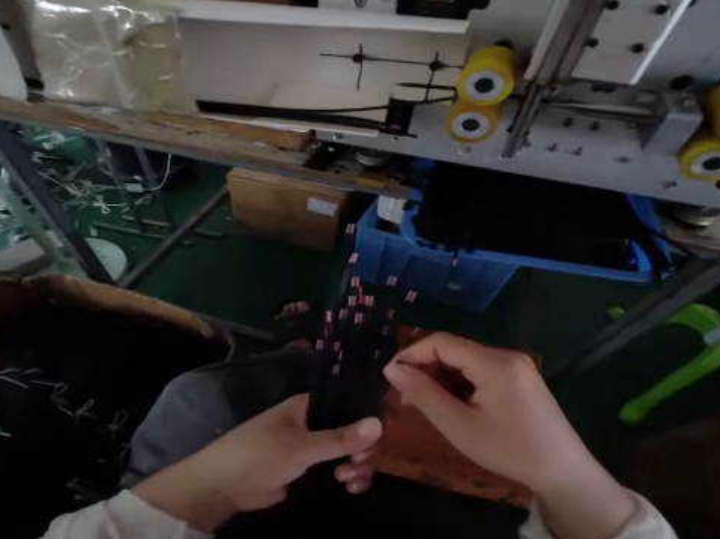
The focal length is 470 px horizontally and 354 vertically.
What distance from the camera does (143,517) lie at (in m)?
0.265

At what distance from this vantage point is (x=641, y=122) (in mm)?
325

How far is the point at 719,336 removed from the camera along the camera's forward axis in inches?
44.30

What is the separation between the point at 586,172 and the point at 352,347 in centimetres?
29.3

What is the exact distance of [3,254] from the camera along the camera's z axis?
1.327 metres

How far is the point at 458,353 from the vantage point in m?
0.268

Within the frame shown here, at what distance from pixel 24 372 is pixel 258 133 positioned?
618 mm

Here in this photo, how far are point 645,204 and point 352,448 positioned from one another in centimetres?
40.3

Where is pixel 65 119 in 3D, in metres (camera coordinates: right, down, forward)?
(-0.370, -0.251, 0.565)

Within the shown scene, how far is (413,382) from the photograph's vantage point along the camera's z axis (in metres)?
0.273

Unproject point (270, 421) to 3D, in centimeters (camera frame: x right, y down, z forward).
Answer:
(-5.6, 12.4, 29.7)

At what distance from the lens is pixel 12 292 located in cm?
89.3

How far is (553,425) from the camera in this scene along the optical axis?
10.20 inches

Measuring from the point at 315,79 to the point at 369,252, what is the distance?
3.055 feet

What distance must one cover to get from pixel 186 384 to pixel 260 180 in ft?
2.582

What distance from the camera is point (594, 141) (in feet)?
1.266

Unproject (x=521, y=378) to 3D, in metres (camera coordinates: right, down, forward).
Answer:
(0.086, 0.077, 0.259)
